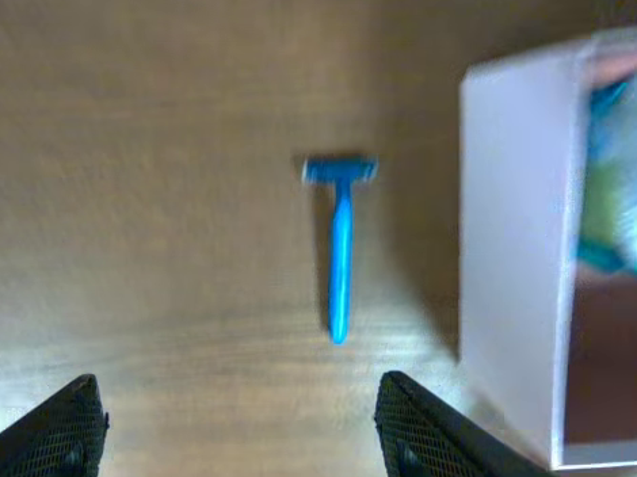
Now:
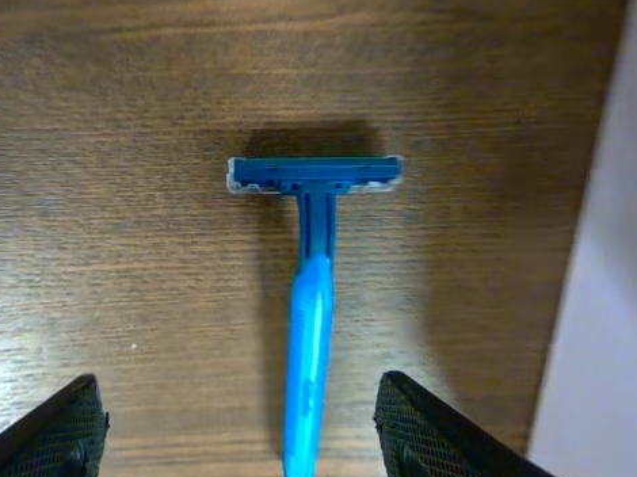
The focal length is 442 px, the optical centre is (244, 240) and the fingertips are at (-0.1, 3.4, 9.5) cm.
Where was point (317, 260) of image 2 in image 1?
[344, 204]
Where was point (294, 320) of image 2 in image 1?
[334, 236]
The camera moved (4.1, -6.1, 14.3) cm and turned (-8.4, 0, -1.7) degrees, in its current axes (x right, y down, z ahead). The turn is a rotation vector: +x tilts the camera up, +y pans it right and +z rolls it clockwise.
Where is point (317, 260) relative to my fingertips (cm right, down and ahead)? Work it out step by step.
Same point in image 1: (344, 204)
Lens distortion: small
Corrected for the turn = (344, 204) rotated by (8.4, 0, 1.7) degrees = (348, 141)
Parallax in y = 141 - 260 = -119 px
Pixels from centre = 141 - 240 = -99 px
Depth = (focal length × move down - pixels from centre × move ahead) / parallax = (442 × (-6.1) - (-99) × 14.3) / (-119) = (-2696.2 - (-1415.7)) / (-119) = -1280.5 / (-119) = 10.8 cm
Right of the camera = (x - centre x) × depth / focal length = (317 - 244) × 10.8 / 442 = 1.8 cm
Down from the camera = (y - centre y) × depth / focal length = (260 - 240) × 10.8 / 442 = 0.5 cm
From the fingertips = (right, down, depth) - fingertips = (1.8, 0.5, 10.8) - (-0.1, 3.4, 9.5) = (1.9, -2.9, 1.3) cm
If I closed now, would that point be between the fingertips? no
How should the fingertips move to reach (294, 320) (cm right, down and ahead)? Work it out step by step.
Same point in image 1: (334, 236)
Lens distortion: small
Corrected for the turn = (334, 236) rotated by (8.4, 0, 1.7) degrees = (336, 173)
Parallax in y = 173 - 320 = -147 px
Pixels from centre = 173 - 240 = -67 px
Depth = (focal length × move down - pixels from centre × move ahead) / parallax = (442 × (-6.1) - (-67) × 14.3) / (-147) = (-2696.2 - (-958.1)) / (-147) = -1738.1 / (-147) = 11.8 cm
Right of the camera = (x - centre x) × depth / focal length = (294 - 244) × 11.8 / 442 = 1.3 cm
Down from the camera = (y - centre y) × depth / focal length = (320 - 240) × 11.8 / 442 = 2.1 cm
From the fingertips = (right, down, depth) - fingertips = (1.3, 2.1, 11.8) - (-0.1, 3.4, 9.5) = (1.4, -1.3, 2.3) cm
If I closed now, would that point be between the fingertips? no
